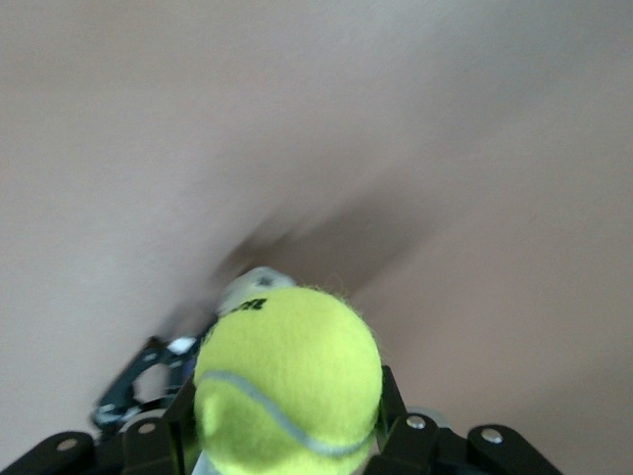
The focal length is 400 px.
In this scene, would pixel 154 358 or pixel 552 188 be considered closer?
pixel 154 358

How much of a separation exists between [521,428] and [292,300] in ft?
1.475

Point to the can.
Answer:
(251,288)

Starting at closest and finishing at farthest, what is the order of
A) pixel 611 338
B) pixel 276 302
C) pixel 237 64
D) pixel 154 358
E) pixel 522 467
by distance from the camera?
pixel 522 467, pixel 276 302, pixel 154 358, pixel 237 64, pixel 611 338

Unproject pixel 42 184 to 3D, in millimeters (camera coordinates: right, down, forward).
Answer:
(-254, -49, 364)

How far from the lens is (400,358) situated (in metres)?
0.427

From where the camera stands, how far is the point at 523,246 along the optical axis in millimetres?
378

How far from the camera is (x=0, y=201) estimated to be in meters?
0.371

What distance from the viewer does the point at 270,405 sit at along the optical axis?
0.118 metres

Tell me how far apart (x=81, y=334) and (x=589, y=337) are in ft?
1.784

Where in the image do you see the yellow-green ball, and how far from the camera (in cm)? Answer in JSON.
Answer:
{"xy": [287, 380], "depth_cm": 12.1}

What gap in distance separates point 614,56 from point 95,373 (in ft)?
1.925

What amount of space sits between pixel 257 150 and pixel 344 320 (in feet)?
0.800

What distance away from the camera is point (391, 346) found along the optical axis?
0.423 m

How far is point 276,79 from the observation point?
32.9cm

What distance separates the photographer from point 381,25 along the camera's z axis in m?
0.312

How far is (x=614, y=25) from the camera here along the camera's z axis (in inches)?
12.13

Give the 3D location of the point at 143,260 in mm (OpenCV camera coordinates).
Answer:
(-171, 23, 390)

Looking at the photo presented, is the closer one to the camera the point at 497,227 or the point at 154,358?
the point at 154,358
